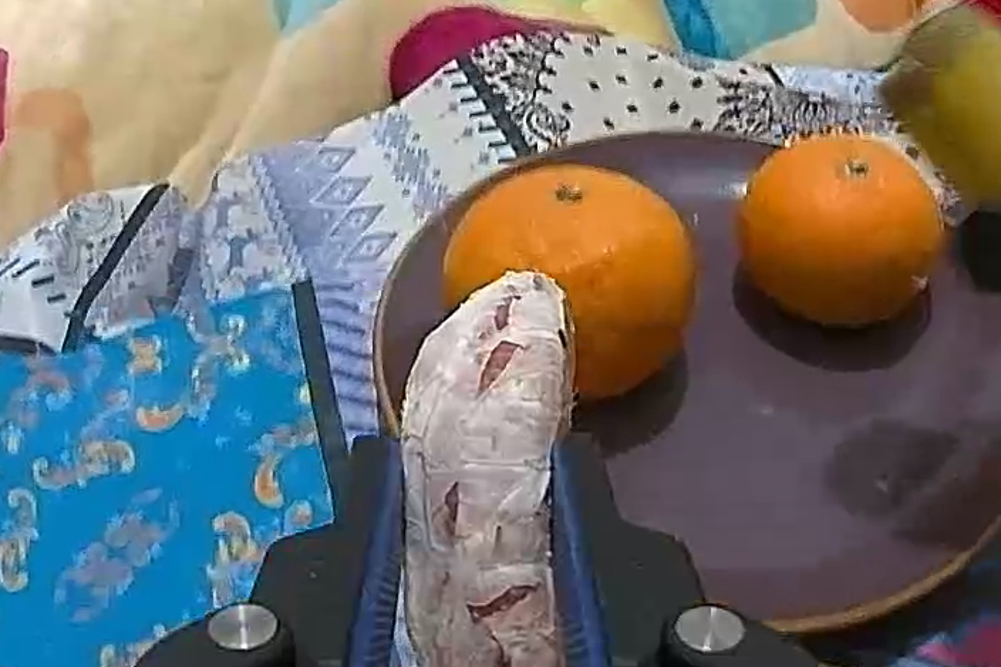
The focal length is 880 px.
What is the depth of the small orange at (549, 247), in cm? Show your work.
True span ~ 6.5 cm
Edge pixels: (478, 196), (682, 342)
Span in pixels = sqrt((682 - 478)**2 + (342 - 196)**2) = 251 px
Distance from the camera = focal length * true span / span in pixels = 880 * 6.5 / 251 = 22.8 cm
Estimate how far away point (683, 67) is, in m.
0.43
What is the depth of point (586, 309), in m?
0.21
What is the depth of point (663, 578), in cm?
9.0
